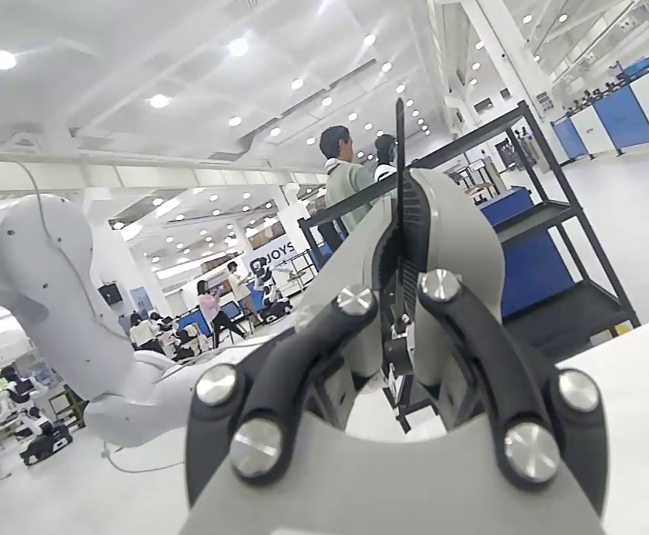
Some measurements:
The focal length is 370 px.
- Tell me the distance from the viewpoint to the point at (340,280). Use centimetres. No need to be exact.
- ~10 cm
- the point at (626,355) vs the point at (487,240), which is further away
- the point at (626,355)
- Is the point at (521,316) less than 180 cm from the camera? True or false?
- true
- Let me know the depth of the point at (270,158). Use centimetres. No need to be exact.
- ~653 cm
- Less than 5 cm from the camera: is that where the point at (339,363) is? True or false?
- false
- Report the depth value at the point at (472,319). Use centimetres. No need to be exact.
- ~8 cm
